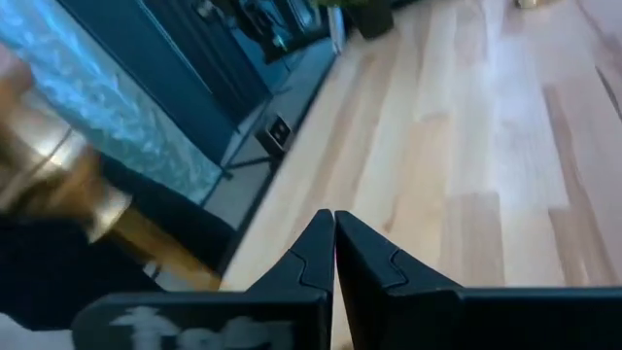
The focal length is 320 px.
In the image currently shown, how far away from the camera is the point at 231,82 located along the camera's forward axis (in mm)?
2943

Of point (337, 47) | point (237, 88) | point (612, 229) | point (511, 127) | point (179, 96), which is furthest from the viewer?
point (237, 88)

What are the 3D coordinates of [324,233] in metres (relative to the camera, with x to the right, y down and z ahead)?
(0.004, 0.016, 0.086)

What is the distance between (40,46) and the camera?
1727 mm

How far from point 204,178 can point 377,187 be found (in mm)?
2452

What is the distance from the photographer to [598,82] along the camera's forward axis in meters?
0.285

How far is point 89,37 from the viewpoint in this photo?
1.929 m

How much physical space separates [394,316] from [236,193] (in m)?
2.382

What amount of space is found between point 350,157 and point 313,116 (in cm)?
15.9

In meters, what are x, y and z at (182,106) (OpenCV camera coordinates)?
(-1.003, -0.522, 2.471)

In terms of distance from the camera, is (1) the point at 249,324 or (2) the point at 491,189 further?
(2) the point at 491,189

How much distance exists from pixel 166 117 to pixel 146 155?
329 millimetres

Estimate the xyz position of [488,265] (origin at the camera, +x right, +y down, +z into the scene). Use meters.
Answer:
(0.126, 0.066, 0.222)

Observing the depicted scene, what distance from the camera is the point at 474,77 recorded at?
0.382 meters

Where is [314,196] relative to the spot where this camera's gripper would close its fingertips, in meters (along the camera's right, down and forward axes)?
(-0.005, 0.010, 0.267)

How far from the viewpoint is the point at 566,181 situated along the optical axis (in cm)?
23.6

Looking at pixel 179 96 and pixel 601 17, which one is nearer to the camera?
pixel 601 17

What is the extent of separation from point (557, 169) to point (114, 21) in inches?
100.13

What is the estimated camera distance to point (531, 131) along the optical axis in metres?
0.285

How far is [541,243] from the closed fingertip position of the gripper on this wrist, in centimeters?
18.5

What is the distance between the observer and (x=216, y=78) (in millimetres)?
2784

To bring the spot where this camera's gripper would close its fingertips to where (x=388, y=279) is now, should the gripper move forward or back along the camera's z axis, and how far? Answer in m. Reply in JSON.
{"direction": "back", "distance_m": 0.046}

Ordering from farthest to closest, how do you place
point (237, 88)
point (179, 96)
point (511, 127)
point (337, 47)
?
point (237, 88) > point (179, 96) > point (337, 47) > point (511, 127)

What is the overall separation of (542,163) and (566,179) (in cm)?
2.3

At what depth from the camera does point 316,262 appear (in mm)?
69

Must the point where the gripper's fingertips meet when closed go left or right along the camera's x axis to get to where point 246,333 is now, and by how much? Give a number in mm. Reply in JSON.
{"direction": "left", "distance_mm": 18}

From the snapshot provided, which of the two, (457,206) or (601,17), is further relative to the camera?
(601,17)
